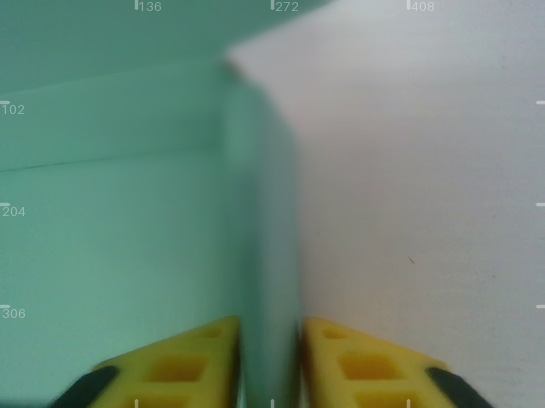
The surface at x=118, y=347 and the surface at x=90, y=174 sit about 6.4 centimetres from each other.
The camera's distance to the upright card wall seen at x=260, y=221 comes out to 6.9 centimetres.
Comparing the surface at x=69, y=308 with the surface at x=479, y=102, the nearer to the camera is the surface at x=479, y=102.
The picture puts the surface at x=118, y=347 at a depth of 11.9 centimetres.
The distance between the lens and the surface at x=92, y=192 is 12.1 centimetres.
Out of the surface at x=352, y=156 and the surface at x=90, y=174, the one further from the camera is the surface at x=90, y=174.
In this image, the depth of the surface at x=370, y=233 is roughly 9.7 centimetres.
